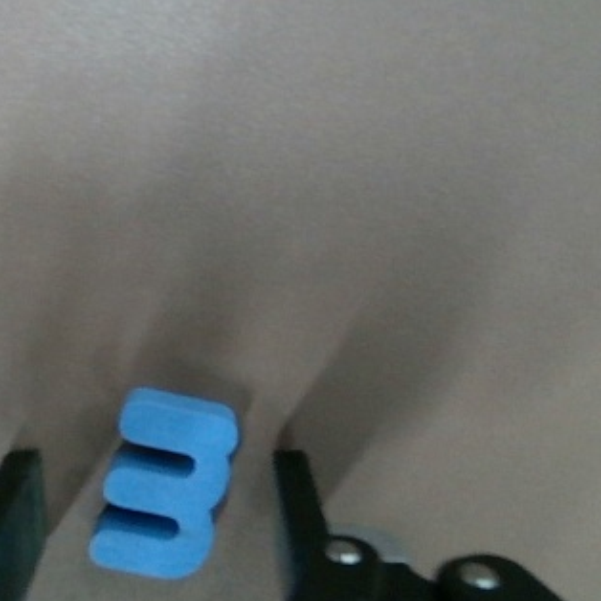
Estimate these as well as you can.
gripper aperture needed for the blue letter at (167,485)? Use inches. 0.9 inches.
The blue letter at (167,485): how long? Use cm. 3.8 centimetres.
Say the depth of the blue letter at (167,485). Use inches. 5.8 inches.
